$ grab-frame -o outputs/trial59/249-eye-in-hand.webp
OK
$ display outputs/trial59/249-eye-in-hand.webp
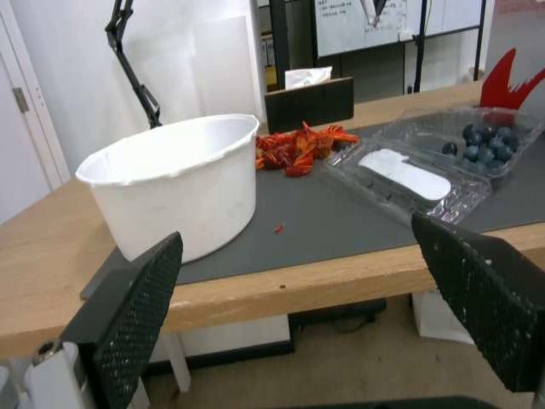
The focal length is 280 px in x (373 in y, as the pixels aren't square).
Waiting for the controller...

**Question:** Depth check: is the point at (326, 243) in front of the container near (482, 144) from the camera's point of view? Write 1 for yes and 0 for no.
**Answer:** 1

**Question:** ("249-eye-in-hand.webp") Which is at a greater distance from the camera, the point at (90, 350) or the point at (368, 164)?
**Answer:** The point at (368, 164)

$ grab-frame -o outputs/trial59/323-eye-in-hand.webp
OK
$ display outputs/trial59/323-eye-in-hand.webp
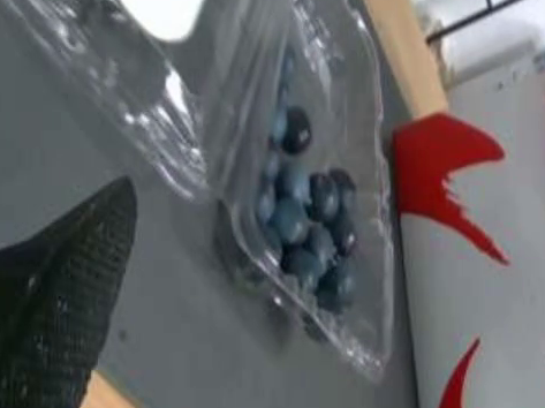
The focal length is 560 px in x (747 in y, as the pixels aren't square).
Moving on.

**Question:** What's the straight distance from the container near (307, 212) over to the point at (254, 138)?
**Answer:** Around 4.5 cm

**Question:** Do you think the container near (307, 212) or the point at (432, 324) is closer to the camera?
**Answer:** The container near (307, 212)

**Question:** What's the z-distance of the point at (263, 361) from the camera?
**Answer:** Around 24.9 cm

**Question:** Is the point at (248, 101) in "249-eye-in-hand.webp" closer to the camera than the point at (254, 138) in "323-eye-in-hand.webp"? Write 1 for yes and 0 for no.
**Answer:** 0

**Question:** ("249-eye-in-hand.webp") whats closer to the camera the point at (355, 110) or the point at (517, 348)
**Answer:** The point at (517, 348)

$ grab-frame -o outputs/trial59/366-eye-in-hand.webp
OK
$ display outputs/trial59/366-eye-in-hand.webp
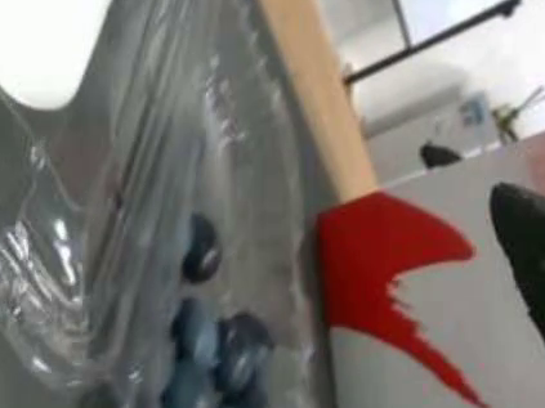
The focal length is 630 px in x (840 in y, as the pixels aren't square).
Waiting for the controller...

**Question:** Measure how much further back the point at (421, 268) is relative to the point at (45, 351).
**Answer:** Around 25.0 cm

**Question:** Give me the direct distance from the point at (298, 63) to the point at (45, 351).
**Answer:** Around 42.5 cm

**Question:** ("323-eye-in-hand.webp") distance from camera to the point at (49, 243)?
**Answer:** Around 9.6 cm

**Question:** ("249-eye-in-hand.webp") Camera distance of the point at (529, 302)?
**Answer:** Around 6.5 cm

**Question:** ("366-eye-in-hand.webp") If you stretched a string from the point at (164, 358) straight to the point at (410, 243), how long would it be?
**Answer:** Around 26.2 cm

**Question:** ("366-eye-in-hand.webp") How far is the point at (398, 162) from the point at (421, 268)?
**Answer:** Around 308.2 cm

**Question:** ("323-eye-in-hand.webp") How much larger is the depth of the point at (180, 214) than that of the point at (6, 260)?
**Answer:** Around 12.5 cm

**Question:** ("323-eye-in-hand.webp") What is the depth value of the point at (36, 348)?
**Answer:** Around 8.6 cm

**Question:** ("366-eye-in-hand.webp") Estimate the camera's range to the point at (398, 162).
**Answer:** Around 342.3 cm

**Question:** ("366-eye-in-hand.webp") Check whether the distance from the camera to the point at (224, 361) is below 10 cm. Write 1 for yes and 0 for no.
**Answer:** 0

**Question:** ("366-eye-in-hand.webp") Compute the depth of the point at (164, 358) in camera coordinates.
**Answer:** Around 17.5 cm

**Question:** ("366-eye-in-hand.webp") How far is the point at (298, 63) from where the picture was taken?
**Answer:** Around 54.9 cm

